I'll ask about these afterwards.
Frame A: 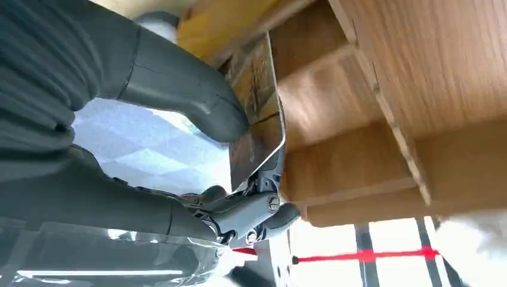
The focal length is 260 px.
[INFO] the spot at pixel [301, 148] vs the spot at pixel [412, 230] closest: The spot at pixel [301, 148]
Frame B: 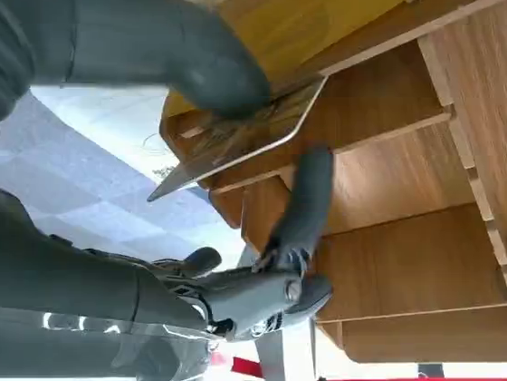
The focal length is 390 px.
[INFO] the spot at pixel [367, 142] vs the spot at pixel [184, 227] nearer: The spot at pixel [367, 142]
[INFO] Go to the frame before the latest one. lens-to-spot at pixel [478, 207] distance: 166 mm
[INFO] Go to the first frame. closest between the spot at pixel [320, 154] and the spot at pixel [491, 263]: The spot at pixel [320, 154]
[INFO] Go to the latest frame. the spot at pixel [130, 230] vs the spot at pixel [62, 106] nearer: The spot at pixel [62, 106]
